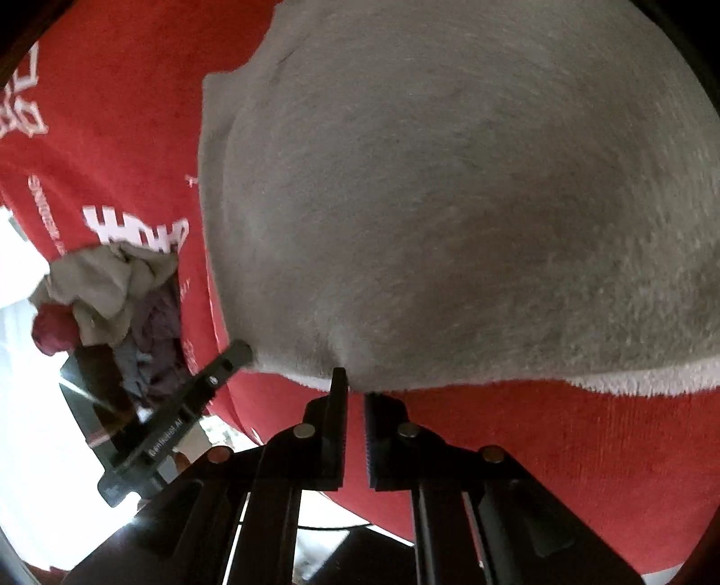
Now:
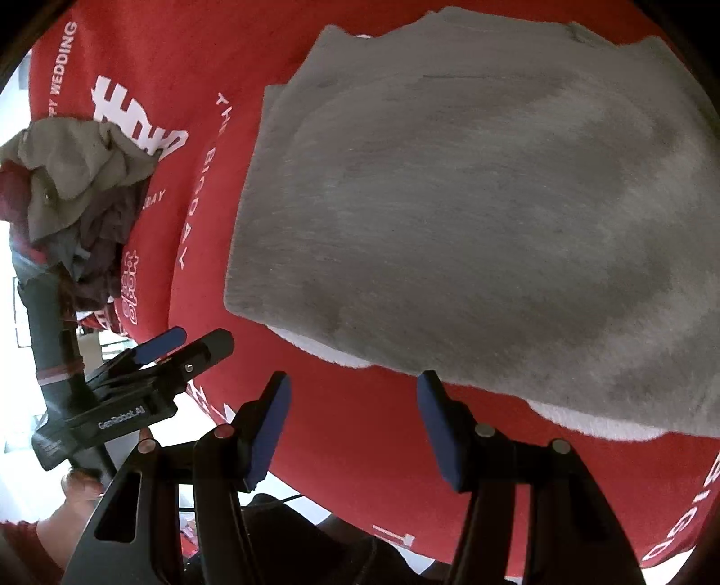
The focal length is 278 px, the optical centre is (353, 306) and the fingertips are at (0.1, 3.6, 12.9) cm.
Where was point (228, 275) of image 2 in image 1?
[228, 333]
